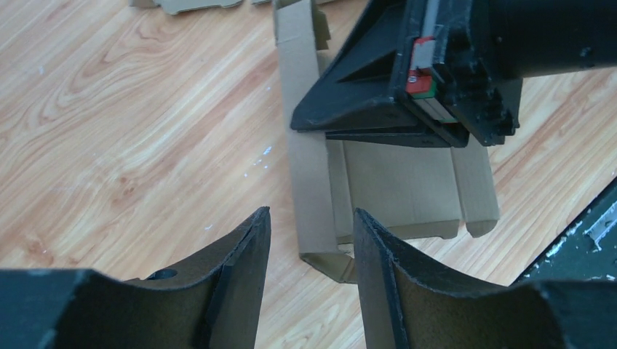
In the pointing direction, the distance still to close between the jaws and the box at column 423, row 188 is 2.8 in.
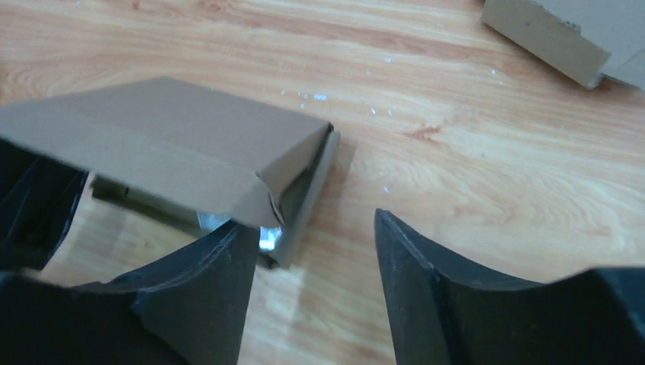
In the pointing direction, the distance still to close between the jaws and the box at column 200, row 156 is 0.2 in.
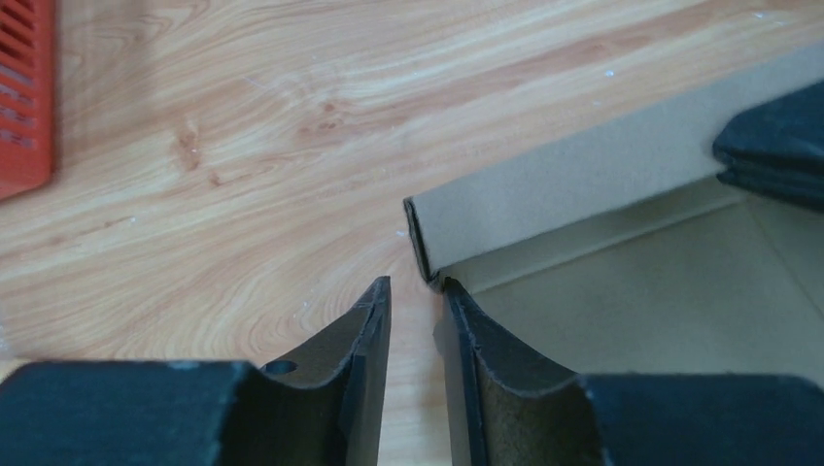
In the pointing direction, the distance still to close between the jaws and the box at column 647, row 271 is 0.8 in.
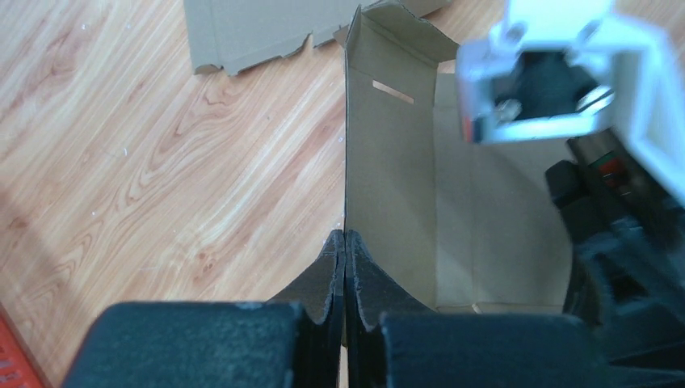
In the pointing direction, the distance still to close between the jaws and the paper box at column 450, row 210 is 2.0 in.
